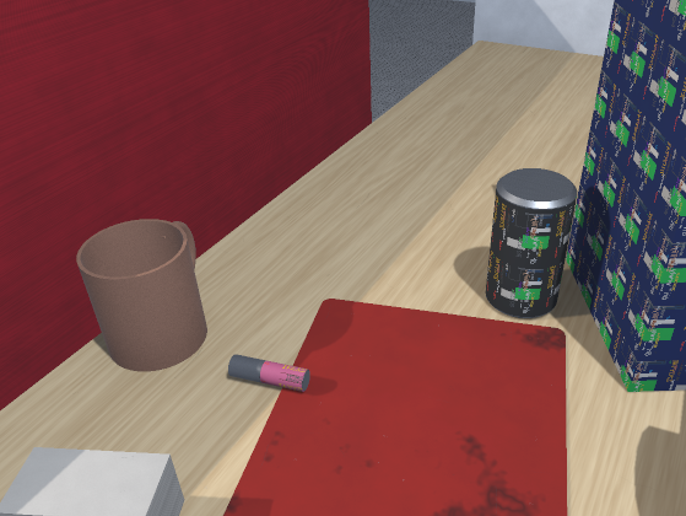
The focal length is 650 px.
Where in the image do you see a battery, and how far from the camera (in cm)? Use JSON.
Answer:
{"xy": [269, 372], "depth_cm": 51.9}

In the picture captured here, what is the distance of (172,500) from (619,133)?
426 millimetres

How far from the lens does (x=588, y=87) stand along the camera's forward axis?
3.381 ft

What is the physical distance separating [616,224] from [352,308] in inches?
9.48

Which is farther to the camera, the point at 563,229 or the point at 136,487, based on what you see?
the point at 563,229

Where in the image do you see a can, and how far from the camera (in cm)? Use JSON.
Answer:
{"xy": [529, 241], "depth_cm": 53.2}

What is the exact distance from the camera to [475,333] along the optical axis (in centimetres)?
56.8

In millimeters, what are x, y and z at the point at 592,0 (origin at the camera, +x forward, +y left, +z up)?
(1113, -430, 443)

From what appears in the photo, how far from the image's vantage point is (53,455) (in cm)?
42.4

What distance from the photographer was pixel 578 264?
0.614 metres

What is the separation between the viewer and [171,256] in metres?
0.582

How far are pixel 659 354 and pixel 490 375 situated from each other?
129mm

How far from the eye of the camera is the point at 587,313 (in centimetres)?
58.5

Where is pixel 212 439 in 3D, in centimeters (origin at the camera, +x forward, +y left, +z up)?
(49.0, 9.8, -13.6)

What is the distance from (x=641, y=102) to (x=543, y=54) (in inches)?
30.04

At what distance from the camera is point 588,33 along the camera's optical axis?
45.00 inches

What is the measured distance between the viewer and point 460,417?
0.492 m
